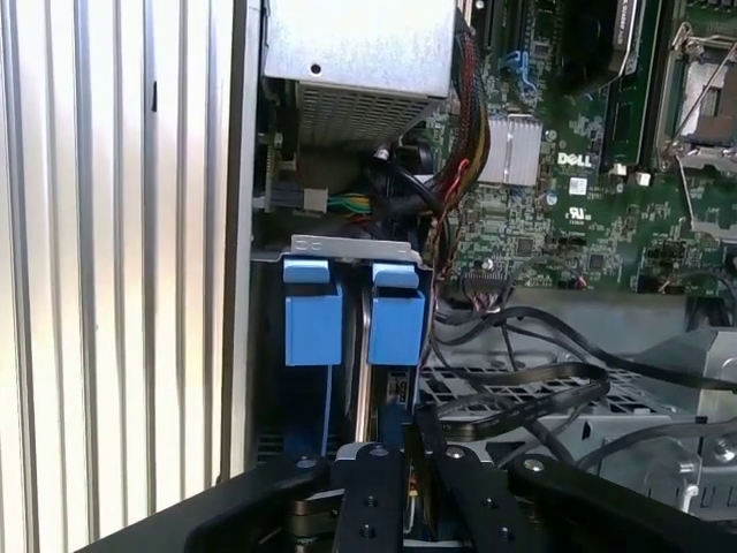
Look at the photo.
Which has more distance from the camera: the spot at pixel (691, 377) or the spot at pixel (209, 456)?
spot at pixel (209, 456)
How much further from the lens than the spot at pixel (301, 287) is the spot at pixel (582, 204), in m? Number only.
0.158
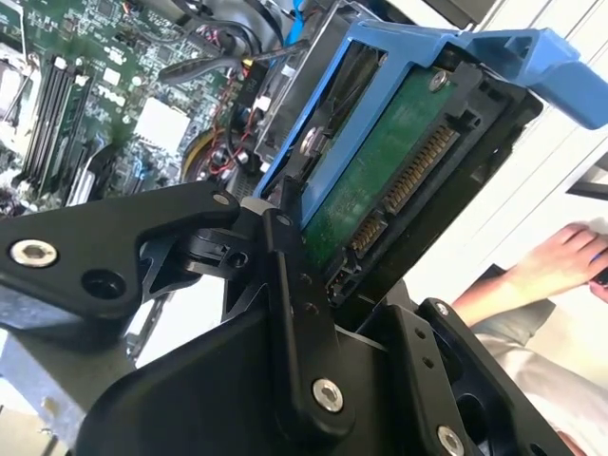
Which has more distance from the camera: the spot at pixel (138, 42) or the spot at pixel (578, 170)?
spot at pixel (578, 170)
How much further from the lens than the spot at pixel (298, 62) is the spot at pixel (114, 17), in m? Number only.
0.066
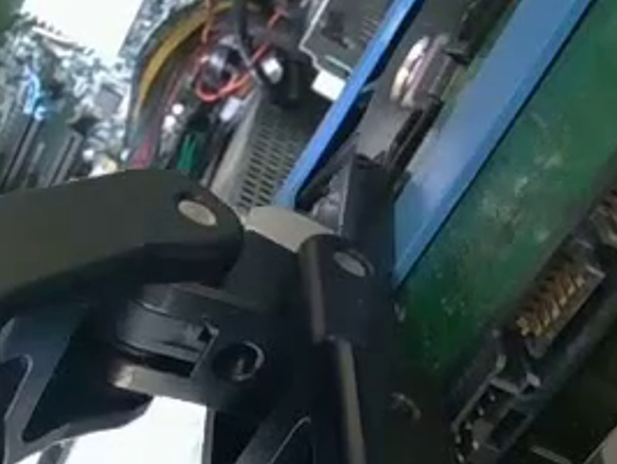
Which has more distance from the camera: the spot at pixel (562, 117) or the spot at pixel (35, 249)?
spot at pixel (562, 117)
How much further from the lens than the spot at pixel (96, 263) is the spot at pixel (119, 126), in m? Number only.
0.364
